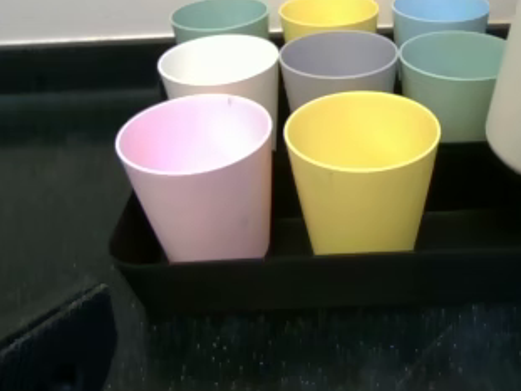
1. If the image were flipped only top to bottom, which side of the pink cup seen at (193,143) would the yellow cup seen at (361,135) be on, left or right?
right
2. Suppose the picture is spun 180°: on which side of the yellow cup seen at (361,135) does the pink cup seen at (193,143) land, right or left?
right
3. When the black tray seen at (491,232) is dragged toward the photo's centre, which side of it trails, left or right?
right
